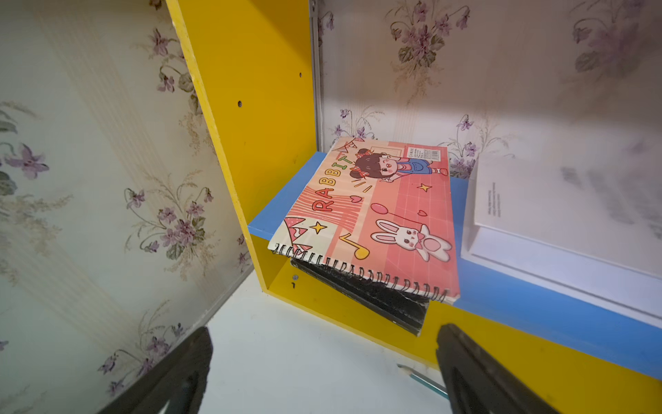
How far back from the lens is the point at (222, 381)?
~11.5 inches
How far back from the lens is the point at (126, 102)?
~9.5 inches
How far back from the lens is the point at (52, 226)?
~8.6 inches
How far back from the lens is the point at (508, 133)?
~15.0 inches
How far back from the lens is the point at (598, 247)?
~7.4 inches
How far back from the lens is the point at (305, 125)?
~14.3 inches
